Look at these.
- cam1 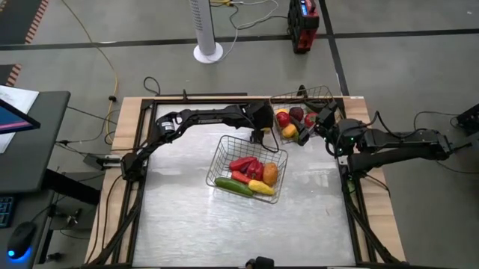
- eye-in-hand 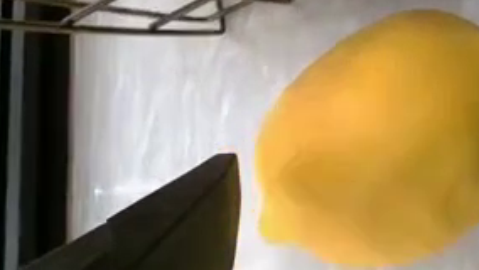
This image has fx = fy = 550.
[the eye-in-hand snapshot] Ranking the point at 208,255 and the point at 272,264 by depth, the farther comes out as the point at 272,264.
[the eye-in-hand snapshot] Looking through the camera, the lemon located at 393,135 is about 0.104 m away.
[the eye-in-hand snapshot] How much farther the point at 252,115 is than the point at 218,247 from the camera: 0.077 m.
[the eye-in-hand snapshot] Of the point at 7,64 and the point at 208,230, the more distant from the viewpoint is the point at 7,64.
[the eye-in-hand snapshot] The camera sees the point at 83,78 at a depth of 0.213 m.
